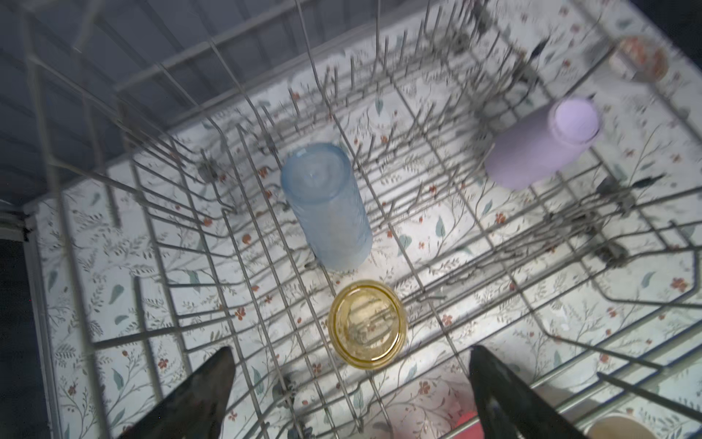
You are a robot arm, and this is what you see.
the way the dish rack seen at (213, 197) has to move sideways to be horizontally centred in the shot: right.
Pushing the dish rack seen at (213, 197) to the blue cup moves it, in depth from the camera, closer
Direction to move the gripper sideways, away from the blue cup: right.
